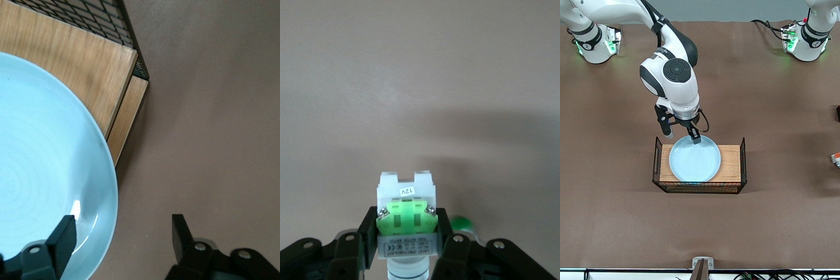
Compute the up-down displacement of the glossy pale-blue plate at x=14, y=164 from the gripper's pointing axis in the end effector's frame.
Up by 4.3 cm.

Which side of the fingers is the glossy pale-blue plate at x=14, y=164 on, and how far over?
Left by 7.7 cm.

